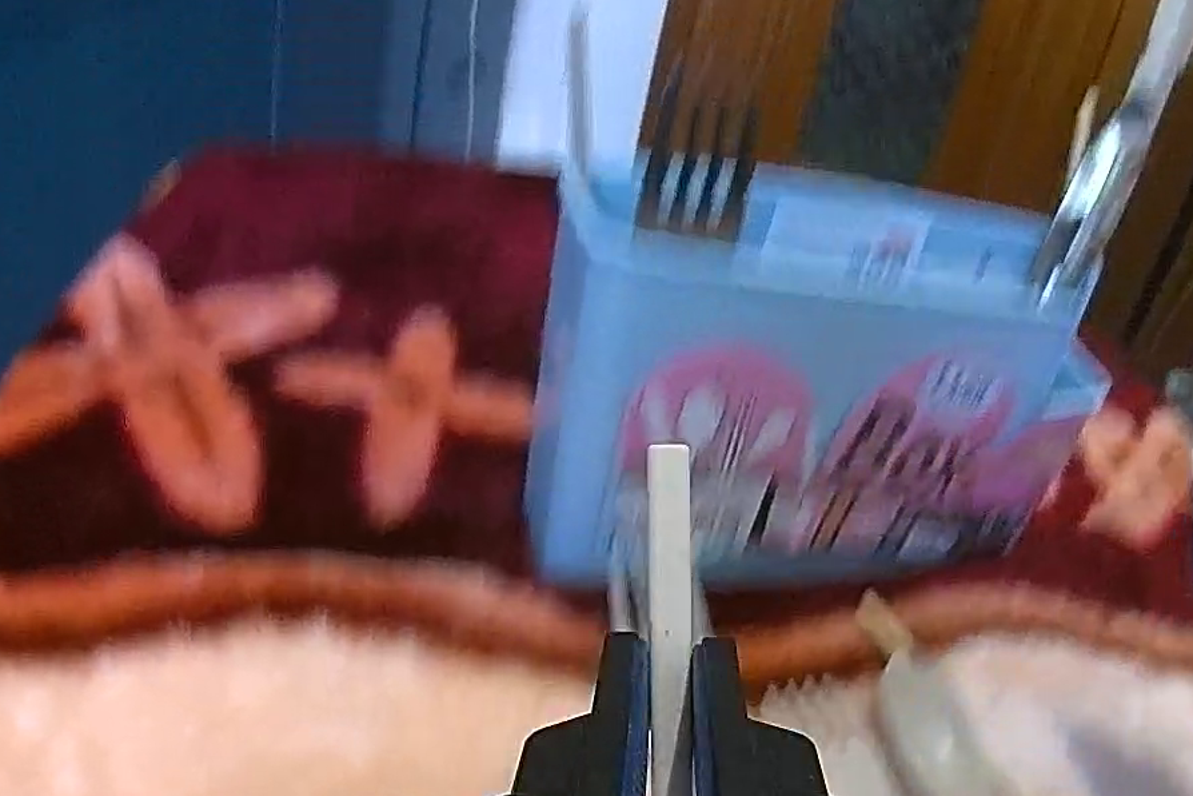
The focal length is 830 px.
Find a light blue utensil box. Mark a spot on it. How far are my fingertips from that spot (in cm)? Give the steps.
Where the fingertips would meet: pixel (676, 659), depth ≈ 13.1 cm
Light blue utensil box: pixel (877, 394), depth ≈ 22.2 cm
Ahead = object depth - fingertip depth = 22.2 - 13.1 = 9.1 cm
Right of the fingertips ≈ 5.5 cm
Down from the fingertips ≈ -4.8 cm
Distance = sqrt(ahead^2 + right^2 + down^2) = sqrt(9.1^2 + 5.5^2 + (-4.8)^2) = 11.7 cm
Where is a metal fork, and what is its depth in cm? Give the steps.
Pixel: (706, 142)
Edges: (654, 144), (754, 168)
Span in pixels = sqrt((754 - 654)^2 + (168 - 144)^2) = 103 px
Real span ≈ 2.2 cm
Distance from the camera = focal length * real span / span in pixels = 830 * 2.2 / 103 = 17.7 cm
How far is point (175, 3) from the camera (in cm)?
57.8
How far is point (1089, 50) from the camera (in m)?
1.249
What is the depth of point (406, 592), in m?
0.215
